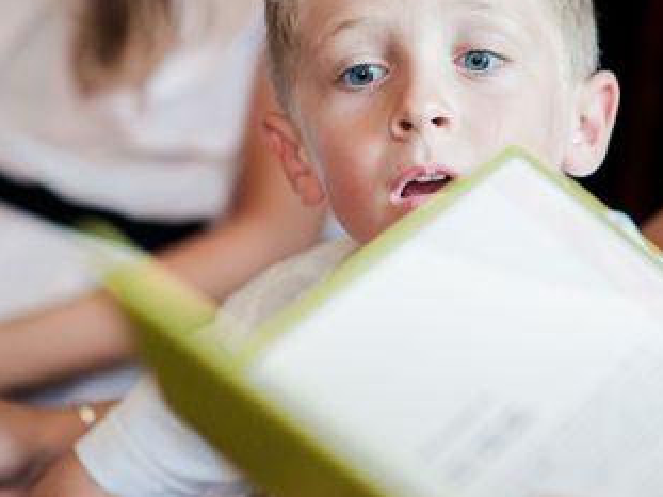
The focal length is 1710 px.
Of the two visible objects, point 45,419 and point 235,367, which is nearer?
point 235,367

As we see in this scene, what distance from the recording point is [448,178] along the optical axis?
3.48 ft

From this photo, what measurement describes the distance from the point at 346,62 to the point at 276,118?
0.40 ft

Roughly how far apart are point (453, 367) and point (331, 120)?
0.36m

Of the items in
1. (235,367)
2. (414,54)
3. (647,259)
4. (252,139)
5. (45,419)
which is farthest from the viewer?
(252,139)

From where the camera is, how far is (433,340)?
798mm

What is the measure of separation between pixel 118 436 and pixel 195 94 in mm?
853

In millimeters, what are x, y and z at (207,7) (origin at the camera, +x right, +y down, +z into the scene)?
(-145, -283, 2002)

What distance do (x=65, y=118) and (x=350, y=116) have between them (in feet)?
3.28

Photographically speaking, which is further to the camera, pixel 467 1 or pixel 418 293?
pixel 467 1

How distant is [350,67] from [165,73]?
906 mm

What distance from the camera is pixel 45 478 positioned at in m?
1.25

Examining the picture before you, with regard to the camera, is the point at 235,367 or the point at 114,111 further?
the point at 114,111

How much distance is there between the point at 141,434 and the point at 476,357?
0.45 m

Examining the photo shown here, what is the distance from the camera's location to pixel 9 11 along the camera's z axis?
6.76ft

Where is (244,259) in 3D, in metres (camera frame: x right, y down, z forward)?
(-0.09, 0.01, 1.81)

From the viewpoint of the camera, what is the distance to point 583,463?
0.77m

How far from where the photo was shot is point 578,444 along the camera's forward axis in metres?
0.77

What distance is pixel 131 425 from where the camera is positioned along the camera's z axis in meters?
1.21

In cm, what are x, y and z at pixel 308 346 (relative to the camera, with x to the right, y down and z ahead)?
(-1, 4, 78)

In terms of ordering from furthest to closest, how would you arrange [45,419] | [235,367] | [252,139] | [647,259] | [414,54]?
1. [252,139]
2. [45,419]
3. [414,54]
4. [647,259]
5. [235,367]

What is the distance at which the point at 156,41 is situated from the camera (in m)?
1.98

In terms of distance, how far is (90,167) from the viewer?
2.03m
